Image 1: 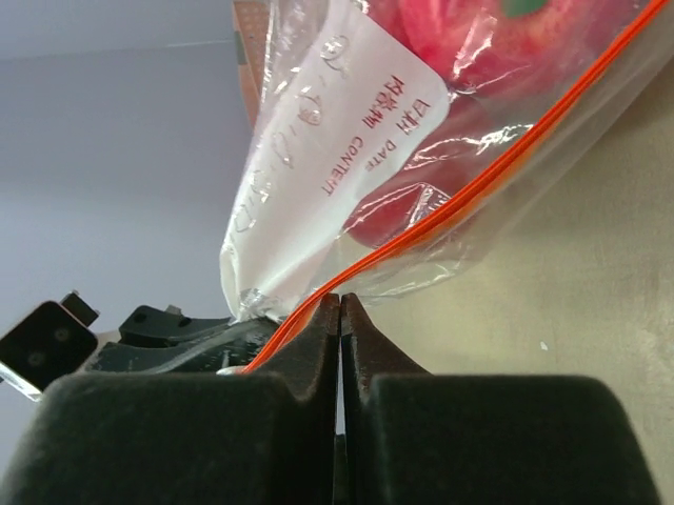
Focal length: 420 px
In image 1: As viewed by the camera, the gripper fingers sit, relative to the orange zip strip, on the left.
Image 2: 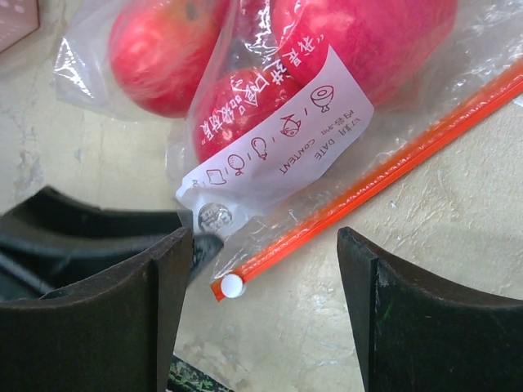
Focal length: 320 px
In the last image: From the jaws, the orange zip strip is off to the right as seen in the photo.
